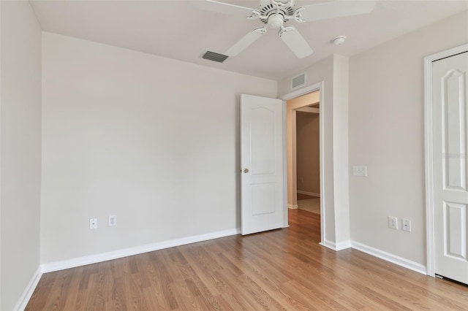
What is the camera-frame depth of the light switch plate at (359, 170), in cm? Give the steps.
Edges: (352, 171), (367, 171)
Physical size across the view ≈ 18.7 cm
Size in the image = 367 - 352 = 15 px
Focal length ≈ 230 px
Distance from the camera = focal length · physical size / size in the image = 230 · 18.7 / 15 = 286.7 cm
